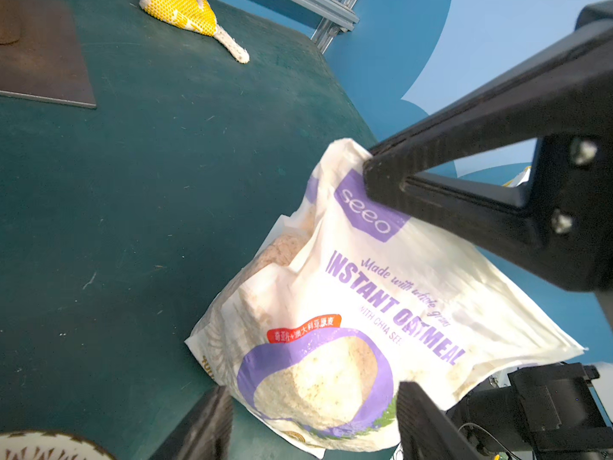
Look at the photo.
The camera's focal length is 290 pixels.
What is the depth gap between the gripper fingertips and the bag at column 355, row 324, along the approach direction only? 3.4 centimetres
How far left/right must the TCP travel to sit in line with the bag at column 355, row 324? right 1.8 centimetres
